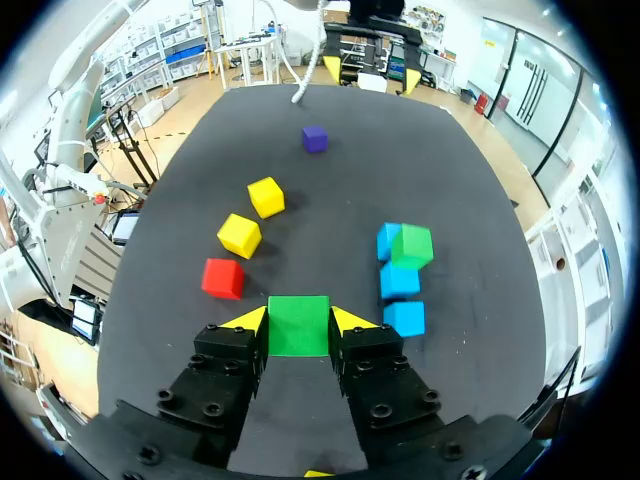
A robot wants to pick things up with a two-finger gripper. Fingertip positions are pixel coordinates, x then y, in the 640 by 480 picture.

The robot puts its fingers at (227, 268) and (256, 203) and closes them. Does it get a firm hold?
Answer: No

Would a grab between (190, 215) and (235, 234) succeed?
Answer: No

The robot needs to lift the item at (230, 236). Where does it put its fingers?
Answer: [[219, 255], [262, 222]]

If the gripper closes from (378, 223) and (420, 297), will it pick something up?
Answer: Yes

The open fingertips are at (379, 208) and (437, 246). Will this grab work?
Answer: No

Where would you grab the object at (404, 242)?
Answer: [[380, 221], [426, 296]]

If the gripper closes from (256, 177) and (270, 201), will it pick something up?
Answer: No

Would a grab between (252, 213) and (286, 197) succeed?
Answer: Yes

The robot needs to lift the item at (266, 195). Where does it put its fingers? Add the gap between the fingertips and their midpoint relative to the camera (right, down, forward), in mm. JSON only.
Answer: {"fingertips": [[246, 211], [287, 193]], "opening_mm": 54, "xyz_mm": [-47, -36, 248]}

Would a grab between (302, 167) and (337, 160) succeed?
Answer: No

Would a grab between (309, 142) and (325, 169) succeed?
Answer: No

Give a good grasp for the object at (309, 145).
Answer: [[298, 145], [329, 140]]

